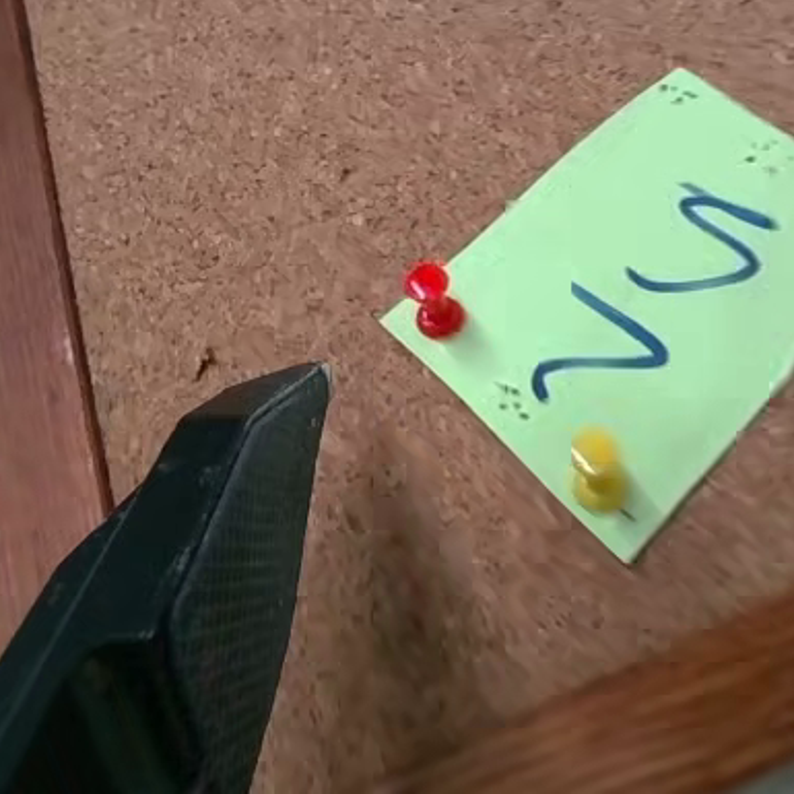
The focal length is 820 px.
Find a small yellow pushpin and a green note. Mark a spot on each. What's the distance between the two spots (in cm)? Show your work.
Small yellow pushpin: pixel (594, 454), depth ≈ 11.2 cm
Green note: pixel (691, 242), depth ≈ 13.8 cm
Gap across the image ≈ 3.7 cm
Depth gap = 13.8 - 11.2 = 2.6 cm
Straight-line distance = √(gap across the image² + depth gap²) = √(3.7² + 2.6²) = 4.5 cm
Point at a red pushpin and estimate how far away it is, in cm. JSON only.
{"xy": [438, 320], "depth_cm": 12.8}
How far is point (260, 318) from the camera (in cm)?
13.1
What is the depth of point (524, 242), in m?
0.138
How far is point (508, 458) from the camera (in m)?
0.120
